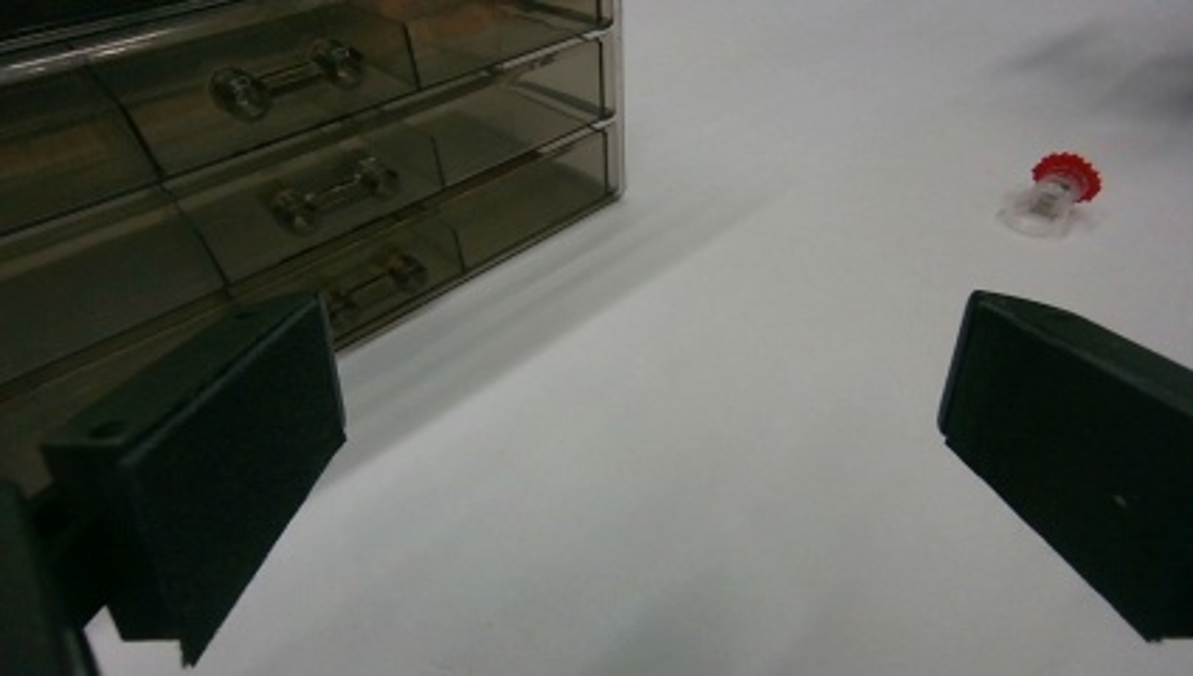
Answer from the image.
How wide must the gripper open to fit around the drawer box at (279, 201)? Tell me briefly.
roughly 1.2 inches
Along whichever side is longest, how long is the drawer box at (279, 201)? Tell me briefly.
Probably 2.7 inches.
